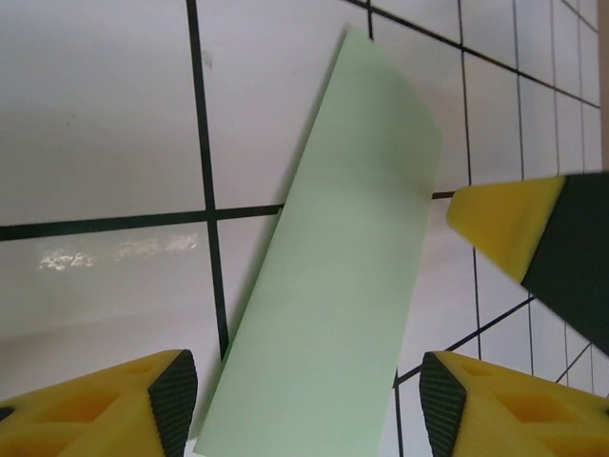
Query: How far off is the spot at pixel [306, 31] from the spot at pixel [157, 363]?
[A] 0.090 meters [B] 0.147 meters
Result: B
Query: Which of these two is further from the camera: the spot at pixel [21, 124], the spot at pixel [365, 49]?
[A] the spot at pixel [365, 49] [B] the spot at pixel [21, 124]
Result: A
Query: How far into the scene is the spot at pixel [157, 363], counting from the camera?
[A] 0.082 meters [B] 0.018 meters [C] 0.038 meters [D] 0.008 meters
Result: A
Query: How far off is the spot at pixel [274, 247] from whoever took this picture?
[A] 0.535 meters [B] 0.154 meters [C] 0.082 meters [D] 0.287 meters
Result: B
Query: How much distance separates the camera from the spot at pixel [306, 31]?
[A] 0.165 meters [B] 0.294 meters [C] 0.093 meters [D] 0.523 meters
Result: A
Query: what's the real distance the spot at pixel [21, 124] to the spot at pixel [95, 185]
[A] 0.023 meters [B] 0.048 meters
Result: A
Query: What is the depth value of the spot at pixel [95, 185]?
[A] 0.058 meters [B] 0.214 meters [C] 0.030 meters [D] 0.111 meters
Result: D
